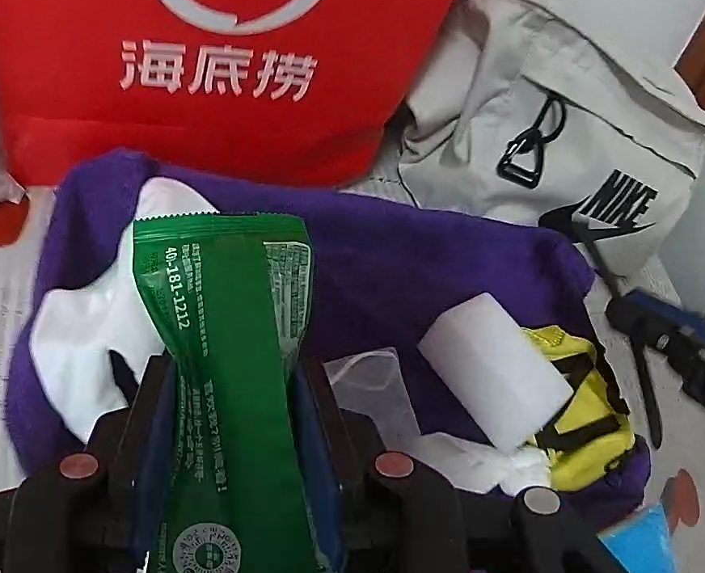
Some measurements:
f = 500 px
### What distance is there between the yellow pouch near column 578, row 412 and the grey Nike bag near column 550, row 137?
Approx. 6.8 inches.

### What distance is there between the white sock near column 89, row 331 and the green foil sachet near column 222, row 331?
Approx. 3.6 inches.

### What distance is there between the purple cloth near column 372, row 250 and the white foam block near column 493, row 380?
Approx. 4.2 inches.

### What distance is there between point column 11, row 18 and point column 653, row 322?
Approx. 13.0 inches.

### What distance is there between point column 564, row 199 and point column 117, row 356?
Approx. 11.8 inches.

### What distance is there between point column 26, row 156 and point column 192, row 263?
Approx. 7.3 inches.

